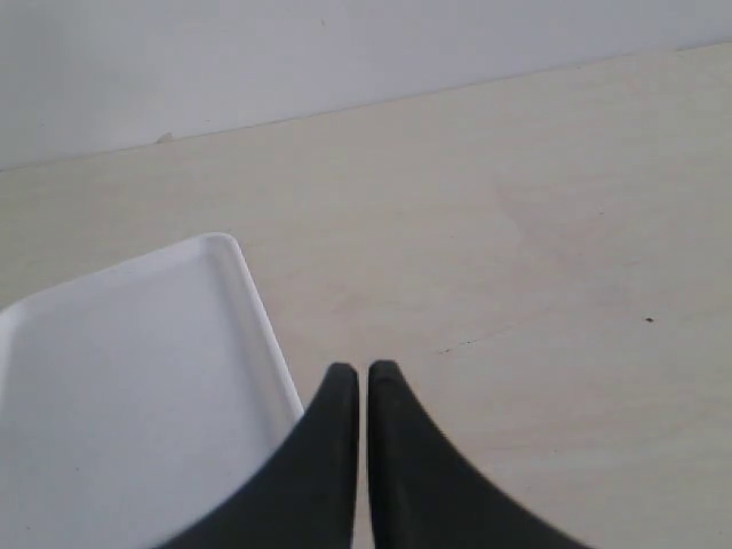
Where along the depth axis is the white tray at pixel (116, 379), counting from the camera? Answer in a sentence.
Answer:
The white tray at pixel (116, 379) appears at a camera distance of 14.7 in.
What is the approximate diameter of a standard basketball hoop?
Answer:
About 46 centimetres (18 inches)
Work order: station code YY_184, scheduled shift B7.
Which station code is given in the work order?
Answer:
YY_184
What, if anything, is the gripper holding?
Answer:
The gripper does not appear to be holding anything.
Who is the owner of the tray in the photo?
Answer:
The photo does not show who owns the tray, so I cannot tell.
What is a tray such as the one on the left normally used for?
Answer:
A tray is normally used for holding or carrying items.
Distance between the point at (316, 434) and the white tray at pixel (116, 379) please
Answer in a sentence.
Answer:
The distance separating the point at (316, 434) and the white tray at pixel (116, 379) is roughly 13.1 in.
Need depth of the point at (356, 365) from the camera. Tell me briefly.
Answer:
The scene depth at the point at (356, 365) is 13.6 in.
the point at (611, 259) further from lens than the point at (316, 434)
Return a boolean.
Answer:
True
